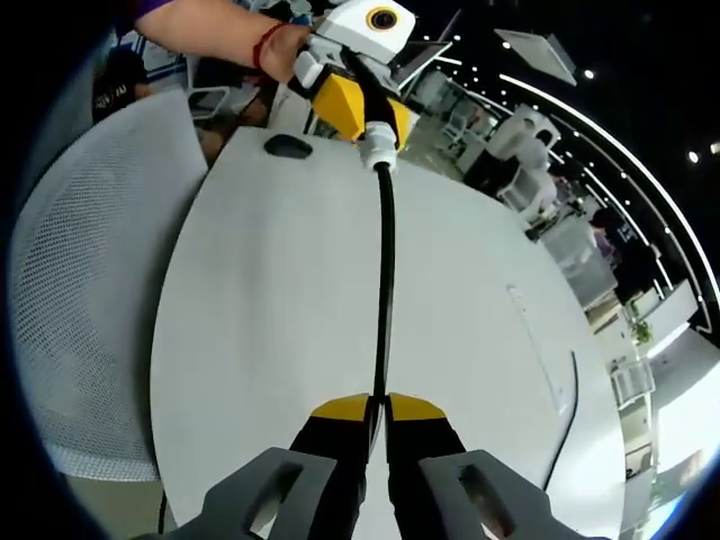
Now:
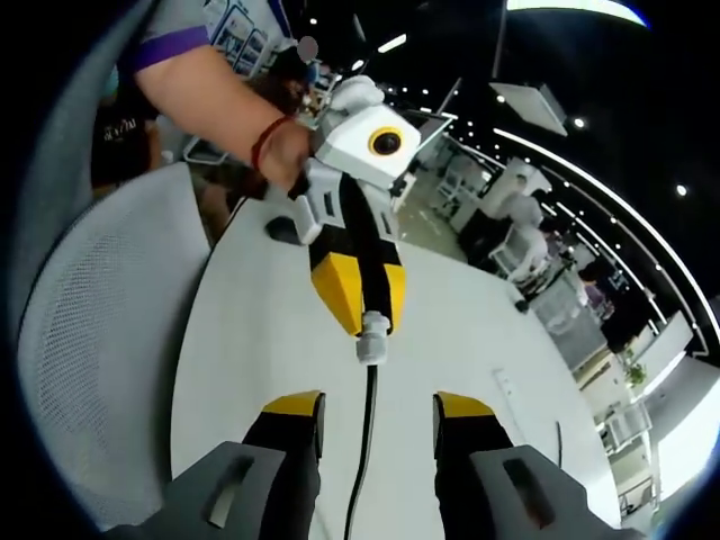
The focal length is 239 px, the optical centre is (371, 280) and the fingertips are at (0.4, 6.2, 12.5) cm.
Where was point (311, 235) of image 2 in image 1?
[312, 73]
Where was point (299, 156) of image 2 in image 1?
[301, 38]
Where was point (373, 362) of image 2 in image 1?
[382, 158]
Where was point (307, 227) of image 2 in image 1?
[309, 67]
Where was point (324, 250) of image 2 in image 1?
[326, 74]
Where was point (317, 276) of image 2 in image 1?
[319, 96]
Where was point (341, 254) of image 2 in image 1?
[343, 78]
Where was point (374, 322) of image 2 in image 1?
[378, 126]
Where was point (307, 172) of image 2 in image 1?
[309, 41]
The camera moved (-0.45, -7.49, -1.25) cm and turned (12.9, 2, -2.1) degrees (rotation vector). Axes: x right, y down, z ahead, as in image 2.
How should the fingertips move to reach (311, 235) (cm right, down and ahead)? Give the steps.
In image 1: (312, 73)
Lens distortion: too large to triangulate
Depth ≈ 14.6 cm
Right of the camera = (x − centre x) × depth ÷ focal length = (311 − 371) × 14.6 ÷ 239 = -3.7 cm
Down from the camera = (y − centre y) × depth ÷ focal length = (235 − 280) × 14.6 ÷ 239 = -2.7 cm
From the fingertips = (right, down, depth) − fingertips = (-3.7, -2.7, 14.6) − (0.4, 6.2, 12.5) = (-4.1, -8.9, 2.1) cm
If I closed now, would that point be between the fingertips? no
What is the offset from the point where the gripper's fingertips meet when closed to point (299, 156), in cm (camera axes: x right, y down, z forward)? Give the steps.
In image 1: (301, 38)
Lens distortion: too large to triangulate
Depth ≈ 18.7 cm
Right of the camera ≈ -6.4 cm
Down from the camera ≈ -11.1 cm
From the fingertips = (right, down, depth) − fingertips = (-6.4, -11.1, 18.7) − (0.4, 6.2, 12.5) = (-6.8, -17.3, 6.2) cm
If I closed now, would that point be between the fingertips? no
